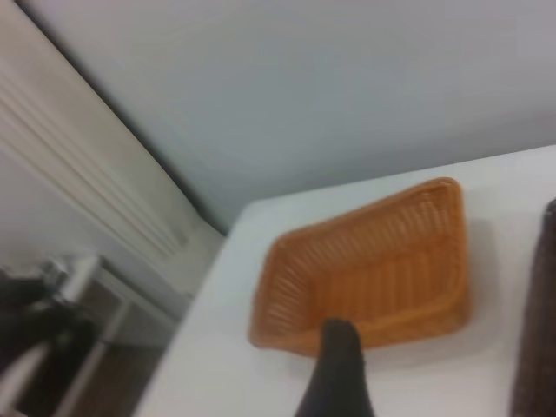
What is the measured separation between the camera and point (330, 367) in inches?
3.93

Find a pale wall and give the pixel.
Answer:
(87,156)

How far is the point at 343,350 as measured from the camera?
0.348ft

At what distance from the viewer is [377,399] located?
0.565 meters

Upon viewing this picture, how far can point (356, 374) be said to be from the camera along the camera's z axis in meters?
0.098

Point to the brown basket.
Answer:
[373,270]

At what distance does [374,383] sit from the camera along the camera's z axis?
1.896ft
